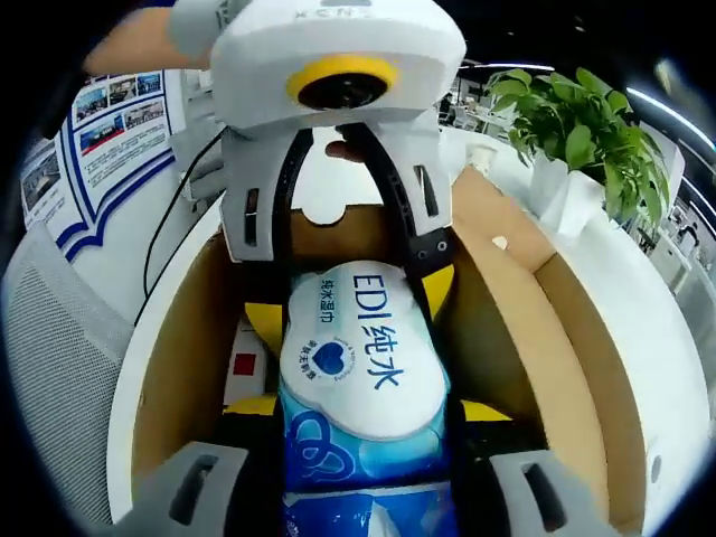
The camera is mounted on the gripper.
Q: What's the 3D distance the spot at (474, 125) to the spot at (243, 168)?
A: 6.006 m
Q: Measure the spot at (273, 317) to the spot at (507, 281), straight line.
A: 0.133 m
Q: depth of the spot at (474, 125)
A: 4.104 m
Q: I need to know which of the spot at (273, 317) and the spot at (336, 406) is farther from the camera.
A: the spot at (273, 317)
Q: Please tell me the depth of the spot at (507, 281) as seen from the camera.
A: 0.125 m
